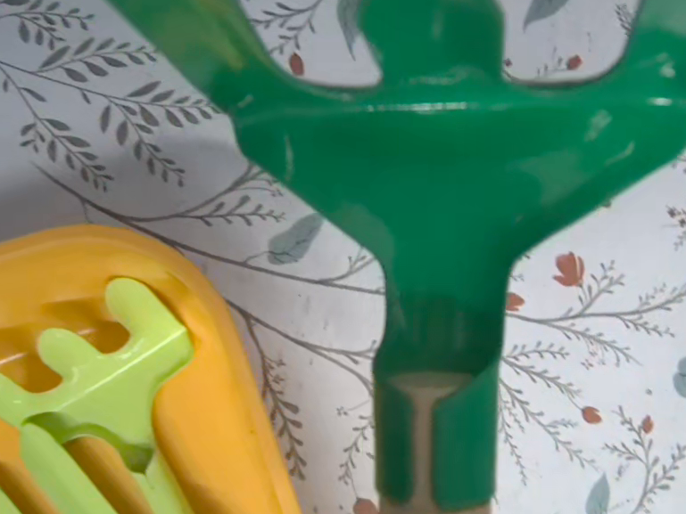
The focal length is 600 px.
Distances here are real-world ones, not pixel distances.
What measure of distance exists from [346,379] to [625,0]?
229 millimetres

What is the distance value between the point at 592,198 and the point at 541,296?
0.195 m

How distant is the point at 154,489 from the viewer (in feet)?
0.773

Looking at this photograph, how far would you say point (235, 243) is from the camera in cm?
27.9

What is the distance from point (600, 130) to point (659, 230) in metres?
0.230

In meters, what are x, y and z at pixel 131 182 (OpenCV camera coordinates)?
(-0.089, -0.028, 0.285)

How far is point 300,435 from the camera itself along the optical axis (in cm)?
25.9

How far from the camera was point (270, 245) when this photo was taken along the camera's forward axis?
27.9 cm

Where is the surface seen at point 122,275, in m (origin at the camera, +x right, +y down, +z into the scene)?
(-0.079, 0.008, 0.237)

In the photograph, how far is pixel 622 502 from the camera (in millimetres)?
248

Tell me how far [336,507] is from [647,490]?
0.467 feet

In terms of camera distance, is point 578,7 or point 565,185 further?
point 578,7

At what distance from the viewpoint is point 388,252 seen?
0.094 metres

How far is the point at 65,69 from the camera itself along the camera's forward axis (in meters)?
0.296

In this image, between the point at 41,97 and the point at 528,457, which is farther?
the point at 41,97

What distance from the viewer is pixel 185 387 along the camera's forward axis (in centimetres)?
25.9

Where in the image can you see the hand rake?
(441, 165)

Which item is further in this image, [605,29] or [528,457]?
[605,29]
